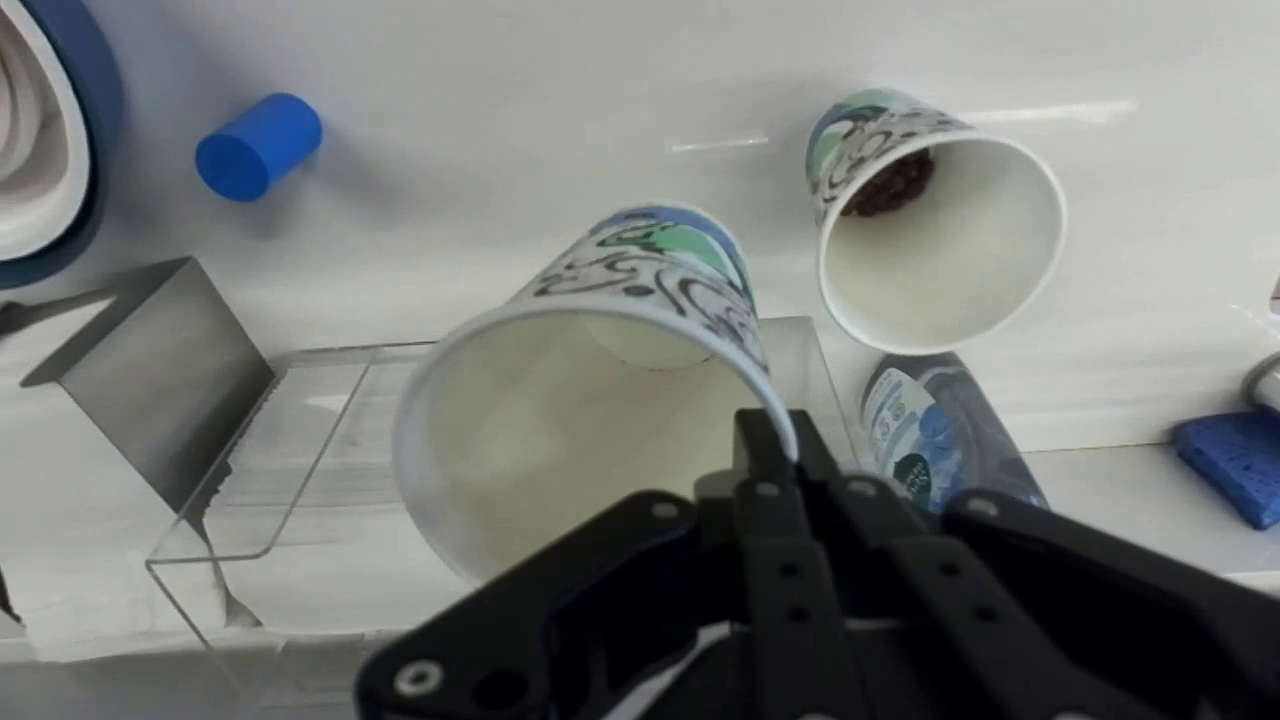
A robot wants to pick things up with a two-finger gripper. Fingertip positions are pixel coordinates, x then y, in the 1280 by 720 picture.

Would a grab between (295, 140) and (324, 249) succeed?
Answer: No

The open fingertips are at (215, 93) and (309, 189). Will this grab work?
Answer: Yes

